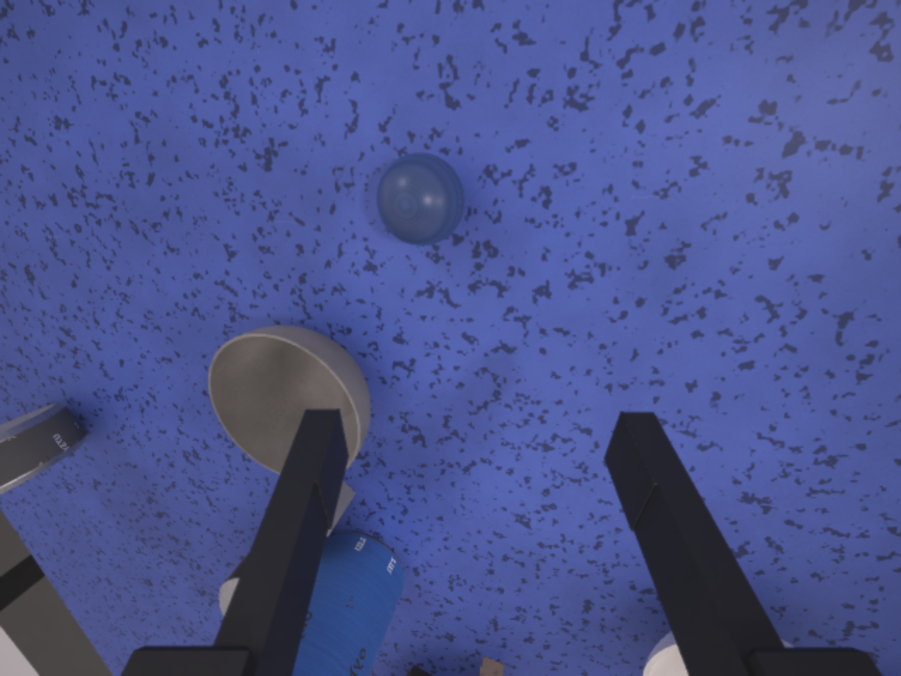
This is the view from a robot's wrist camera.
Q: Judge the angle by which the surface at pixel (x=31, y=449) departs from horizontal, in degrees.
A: 86 degrees.
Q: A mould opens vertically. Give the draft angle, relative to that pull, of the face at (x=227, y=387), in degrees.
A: 10 degrees.
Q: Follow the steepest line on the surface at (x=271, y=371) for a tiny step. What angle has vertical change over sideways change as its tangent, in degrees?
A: 46 degrees.
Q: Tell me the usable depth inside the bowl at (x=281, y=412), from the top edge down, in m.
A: 0.03 metres.
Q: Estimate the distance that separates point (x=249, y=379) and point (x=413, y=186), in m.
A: 0.16 metres.
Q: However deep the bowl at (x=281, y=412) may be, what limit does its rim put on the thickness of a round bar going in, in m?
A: 0.08 metres.
